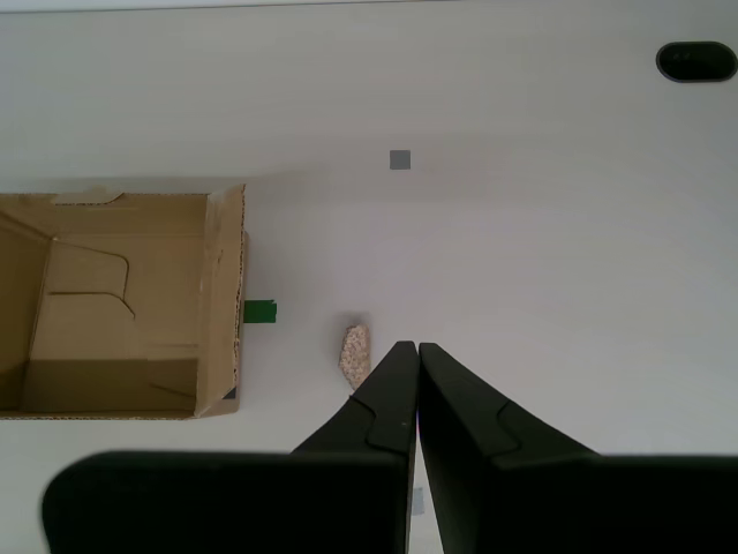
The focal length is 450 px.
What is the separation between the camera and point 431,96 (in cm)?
55.9

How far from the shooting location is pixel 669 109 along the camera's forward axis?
21.46 inches

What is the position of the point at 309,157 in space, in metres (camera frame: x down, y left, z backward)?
(-0.147, 0.083, -0.542)

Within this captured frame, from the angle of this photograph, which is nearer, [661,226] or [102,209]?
[102,209]

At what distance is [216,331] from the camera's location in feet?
1.163

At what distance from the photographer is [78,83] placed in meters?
0.571

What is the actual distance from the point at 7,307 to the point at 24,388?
9.0 cm

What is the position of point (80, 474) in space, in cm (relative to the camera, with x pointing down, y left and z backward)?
(1.5, 2.4, -3.5)

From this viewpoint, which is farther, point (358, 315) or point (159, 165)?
point (159, 165)

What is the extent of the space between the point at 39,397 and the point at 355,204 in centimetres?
40.2

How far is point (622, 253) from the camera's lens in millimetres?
503

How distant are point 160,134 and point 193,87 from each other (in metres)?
0.076

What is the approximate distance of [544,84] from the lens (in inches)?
22.03

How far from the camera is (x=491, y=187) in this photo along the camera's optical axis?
52.7cm

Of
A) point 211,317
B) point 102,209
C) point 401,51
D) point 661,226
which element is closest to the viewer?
point 211,317

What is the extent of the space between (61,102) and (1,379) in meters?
0.348

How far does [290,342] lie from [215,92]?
13.15 inches

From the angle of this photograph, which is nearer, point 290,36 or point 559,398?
point 559,398

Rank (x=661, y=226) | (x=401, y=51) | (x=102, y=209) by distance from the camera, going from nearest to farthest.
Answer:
(x=102, y=209) → (x=661, y=226) → (x=401, y=51)

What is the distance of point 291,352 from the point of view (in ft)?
1.597

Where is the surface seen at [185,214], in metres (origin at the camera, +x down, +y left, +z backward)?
(-0.068, 0.203, -0.469)

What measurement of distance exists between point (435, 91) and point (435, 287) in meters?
0.252

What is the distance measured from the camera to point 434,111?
554mm
